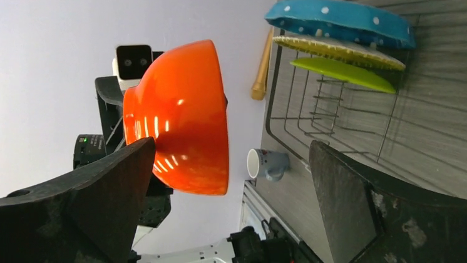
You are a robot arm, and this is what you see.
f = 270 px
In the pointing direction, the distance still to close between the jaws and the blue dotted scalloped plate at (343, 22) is 16.8 centimetres.
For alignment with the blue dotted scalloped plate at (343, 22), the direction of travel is right.
